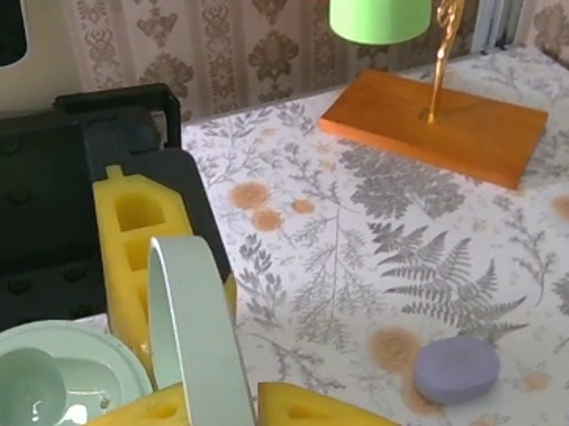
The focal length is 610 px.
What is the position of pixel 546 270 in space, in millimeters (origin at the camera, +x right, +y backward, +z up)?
(218, -537, -48)

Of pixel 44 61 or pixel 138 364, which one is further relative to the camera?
pixel 44 61

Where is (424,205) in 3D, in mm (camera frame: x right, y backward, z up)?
(132, -600, 8)

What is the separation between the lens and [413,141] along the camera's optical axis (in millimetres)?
647

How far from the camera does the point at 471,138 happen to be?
0.649 metres

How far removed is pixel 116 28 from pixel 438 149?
384mm

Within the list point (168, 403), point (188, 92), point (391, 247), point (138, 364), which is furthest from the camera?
point (188, 92)

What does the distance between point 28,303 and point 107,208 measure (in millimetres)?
40

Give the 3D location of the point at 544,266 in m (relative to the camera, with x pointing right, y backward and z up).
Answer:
(0.219, -0.541, -0.044)

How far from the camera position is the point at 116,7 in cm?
67.0

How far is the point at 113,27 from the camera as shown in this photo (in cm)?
68.3

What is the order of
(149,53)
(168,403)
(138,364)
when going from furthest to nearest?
(149,53) > (138,364) > (168,403)

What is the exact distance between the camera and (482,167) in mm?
615

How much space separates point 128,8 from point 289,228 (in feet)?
1.062

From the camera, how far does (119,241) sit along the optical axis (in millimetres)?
131

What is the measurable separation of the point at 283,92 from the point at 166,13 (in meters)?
0.203

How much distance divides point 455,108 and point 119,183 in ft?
1.968

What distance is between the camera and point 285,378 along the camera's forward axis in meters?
0.466

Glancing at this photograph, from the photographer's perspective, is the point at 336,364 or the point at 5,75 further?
the point at 336,364

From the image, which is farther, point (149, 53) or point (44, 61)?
point (149, 53)

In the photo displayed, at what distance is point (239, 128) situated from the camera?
0.701 m

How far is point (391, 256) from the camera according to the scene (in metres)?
0.552

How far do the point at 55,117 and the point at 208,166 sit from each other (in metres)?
0.503
